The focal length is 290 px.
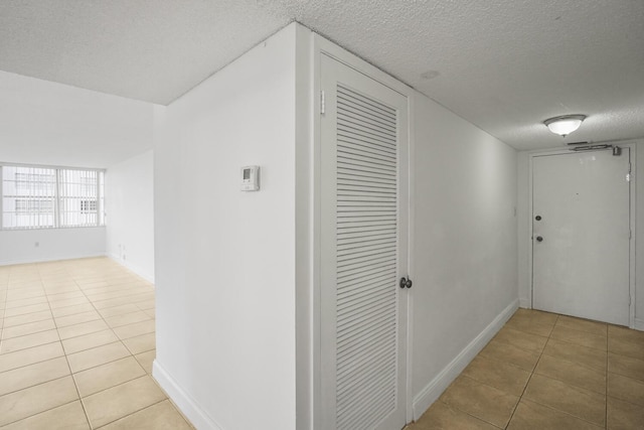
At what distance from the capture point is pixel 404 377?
75.4 inches

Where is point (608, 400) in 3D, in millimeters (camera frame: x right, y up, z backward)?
(2181, -1410, -2203)

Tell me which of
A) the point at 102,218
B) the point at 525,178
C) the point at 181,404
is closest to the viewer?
the point at 181,404

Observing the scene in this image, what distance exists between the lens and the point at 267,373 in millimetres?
1392

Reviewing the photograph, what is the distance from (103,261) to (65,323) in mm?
4457

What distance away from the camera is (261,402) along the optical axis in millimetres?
1433

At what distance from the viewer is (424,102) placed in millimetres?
2107

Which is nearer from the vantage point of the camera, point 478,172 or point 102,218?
point 478,172

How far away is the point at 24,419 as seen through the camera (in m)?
1.96

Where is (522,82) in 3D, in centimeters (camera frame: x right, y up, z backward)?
(129, 85, -185)

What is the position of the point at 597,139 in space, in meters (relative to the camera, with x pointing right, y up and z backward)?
(3.24, 0.89, -3.41)

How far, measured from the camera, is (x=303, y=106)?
128 centimetres

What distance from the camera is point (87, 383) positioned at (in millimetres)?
2381

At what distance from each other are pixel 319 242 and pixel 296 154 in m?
0.41

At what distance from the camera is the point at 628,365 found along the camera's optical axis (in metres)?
2.68

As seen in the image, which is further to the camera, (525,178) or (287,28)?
(525,178)

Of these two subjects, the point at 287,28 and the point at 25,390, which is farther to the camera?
the point at 25,390

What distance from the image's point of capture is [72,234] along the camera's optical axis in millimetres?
7594

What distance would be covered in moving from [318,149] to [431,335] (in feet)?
5.61

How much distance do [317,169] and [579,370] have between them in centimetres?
312

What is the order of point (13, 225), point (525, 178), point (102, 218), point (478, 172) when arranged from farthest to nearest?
point (102, 218)
point (13, 225)
point (525, 178)
point (478, 172)

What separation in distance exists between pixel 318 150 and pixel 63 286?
6125 mm

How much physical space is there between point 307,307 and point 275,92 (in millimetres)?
994
